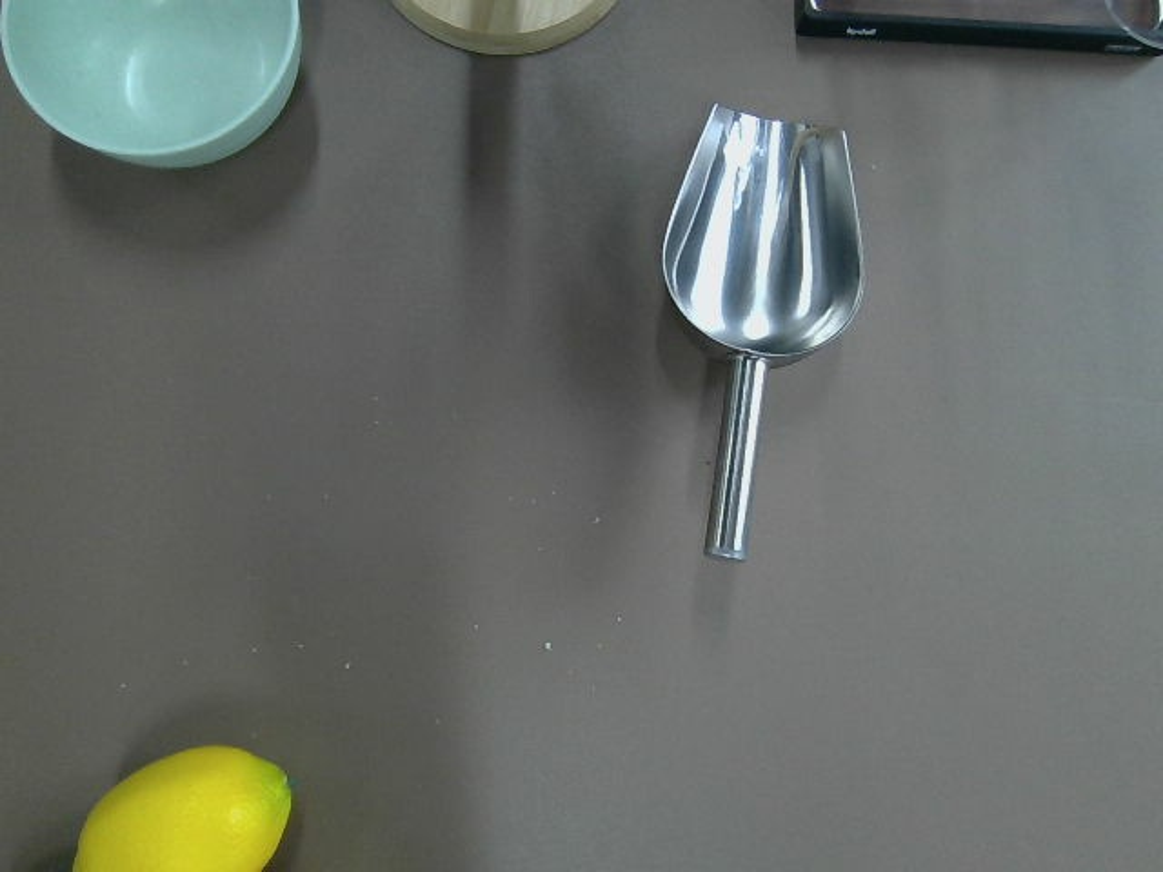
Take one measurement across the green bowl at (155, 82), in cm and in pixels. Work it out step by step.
Physical span ~ 12.1 cm
Opposite edges: (17, 83), (293, 83)
Apparent span = 293 - 17 = 276 px
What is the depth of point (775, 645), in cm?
41.9
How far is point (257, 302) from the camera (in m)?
0.428
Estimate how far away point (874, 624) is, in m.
0.422
